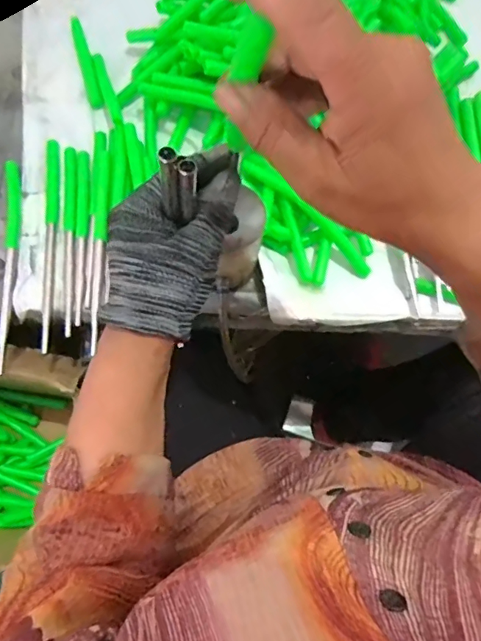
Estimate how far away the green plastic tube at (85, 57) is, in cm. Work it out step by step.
Opposite edges: (74, 17), (98, 109)
Actual size ~ 11.0 cm
Size in pixels = sqrt((98 - 74)**2 + (109 - 17)**2) = 95 px
Focal length ~ 480 px
Depth = focal length * actual size / size in pixels = 480 * 11.0 / 95 = 55.6 cm
